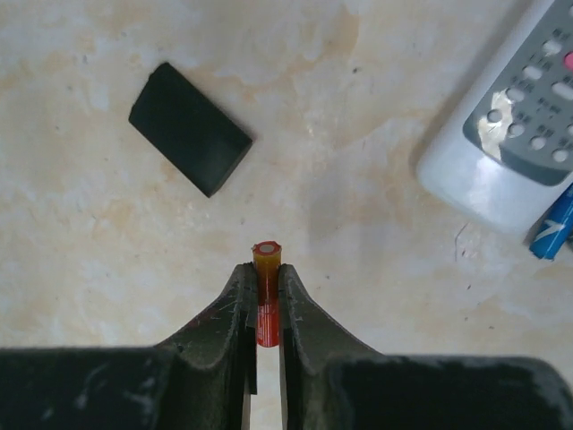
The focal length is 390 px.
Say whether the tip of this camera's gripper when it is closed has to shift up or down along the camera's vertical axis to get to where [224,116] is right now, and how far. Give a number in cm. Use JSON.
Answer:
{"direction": "up", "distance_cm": 7.1}

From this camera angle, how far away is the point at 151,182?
219 mm

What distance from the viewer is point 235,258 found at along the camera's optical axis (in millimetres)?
221

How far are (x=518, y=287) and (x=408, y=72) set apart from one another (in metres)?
0.12

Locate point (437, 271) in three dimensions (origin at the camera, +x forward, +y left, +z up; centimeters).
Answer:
(19.5, -7.5, -2.8)

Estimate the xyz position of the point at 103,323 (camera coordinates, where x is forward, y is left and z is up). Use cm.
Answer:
(26.2, 12.6, -7.5)

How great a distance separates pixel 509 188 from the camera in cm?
16.0

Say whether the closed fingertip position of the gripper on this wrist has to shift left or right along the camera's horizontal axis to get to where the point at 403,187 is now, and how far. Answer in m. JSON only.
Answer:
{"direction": "right", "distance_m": 0.063}

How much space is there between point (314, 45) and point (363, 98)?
0.03m

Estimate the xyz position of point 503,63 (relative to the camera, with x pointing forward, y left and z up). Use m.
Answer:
(0.148, -0.083, 0.058)

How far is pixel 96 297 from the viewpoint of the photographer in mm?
256

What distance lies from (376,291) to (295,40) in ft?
0.43

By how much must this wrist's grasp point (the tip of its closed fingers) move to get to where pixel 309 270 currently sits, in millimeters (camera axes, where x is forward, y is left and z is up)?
(63, -19, -9)

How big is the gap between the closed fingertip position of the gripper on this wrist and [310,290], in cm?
7.3

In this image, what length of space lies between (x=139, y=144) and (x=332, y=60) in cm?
11.4

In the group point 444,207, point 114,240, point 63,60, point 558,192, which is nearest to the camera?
point 558,192

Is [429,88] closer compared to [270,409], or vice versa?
[429,88]

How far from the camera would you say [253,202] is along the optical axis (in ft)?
0.68

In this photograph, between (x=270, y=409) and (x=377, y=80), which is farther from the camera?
(x=270, y=409)

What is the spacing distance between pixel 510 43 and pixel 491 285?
109 mm

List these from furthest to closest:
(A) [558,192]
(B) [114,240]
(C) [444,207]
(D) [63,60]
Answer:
(B) [114,240]
(D) [63,60]
(C) [444,207]
(A) [558,192]

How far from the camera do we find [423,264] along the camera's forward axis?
0.20m

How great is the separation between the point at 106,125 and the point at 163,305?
11.3 centimetres

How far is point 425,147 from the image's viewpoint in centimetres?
17.9

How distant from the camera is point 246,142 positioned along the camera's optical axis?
19.0cm

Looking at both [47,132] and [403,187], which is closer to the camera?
[403,187]

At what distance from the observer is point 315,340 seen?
0.253 ft
